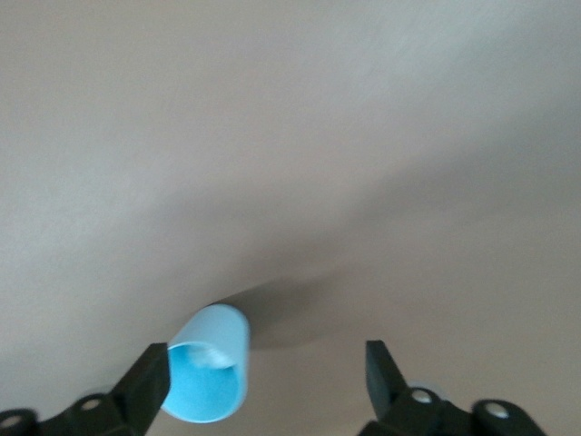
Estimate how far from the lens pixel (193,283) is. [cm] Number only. 34.9
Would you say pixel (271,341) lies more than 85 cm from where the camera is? no
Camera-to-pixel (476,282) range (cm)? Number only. 33.7
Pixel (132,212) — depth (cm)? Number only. 33.2
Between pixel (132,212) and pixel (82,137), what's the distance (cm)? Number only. 7.9
